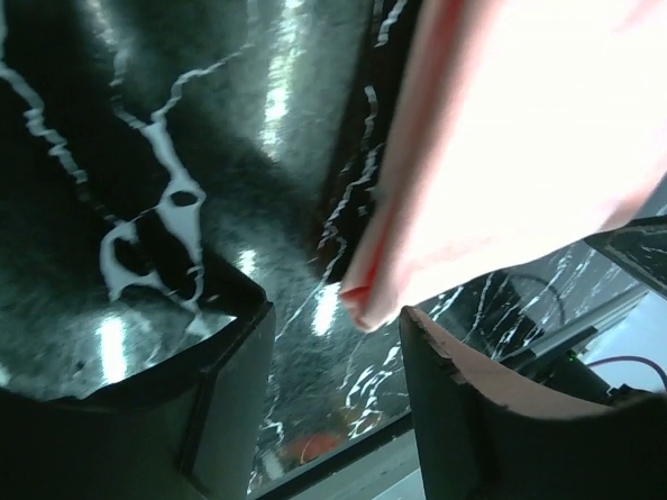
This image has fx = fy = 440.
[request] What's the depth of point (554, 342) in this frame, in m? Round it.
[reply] Approx. 0.48 m
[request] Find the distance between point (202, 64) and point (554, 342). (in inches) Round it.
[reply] Approx. 20 in
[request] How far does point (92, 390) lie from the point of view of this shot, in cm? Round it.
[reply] Approx. 13 cm
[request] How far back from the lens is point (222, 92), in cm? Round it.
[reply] Approx. 10 cm
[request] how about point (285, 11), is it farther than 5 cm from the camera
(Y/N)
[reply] Y
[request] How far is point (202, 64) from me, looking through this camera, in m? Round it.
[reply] Approx. 0.09 m
